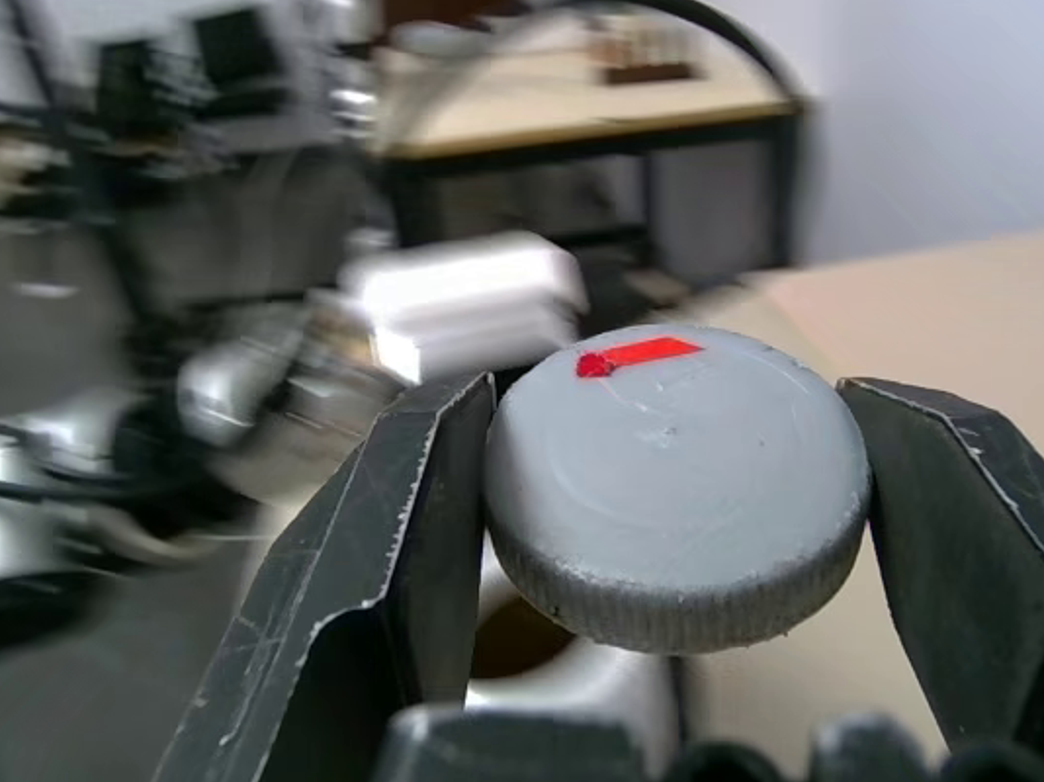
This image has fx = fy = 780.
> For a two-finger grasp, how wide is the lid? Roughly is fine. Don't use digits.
four centimetres
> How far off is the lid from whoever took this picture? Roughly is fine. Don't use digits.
nine centimetres
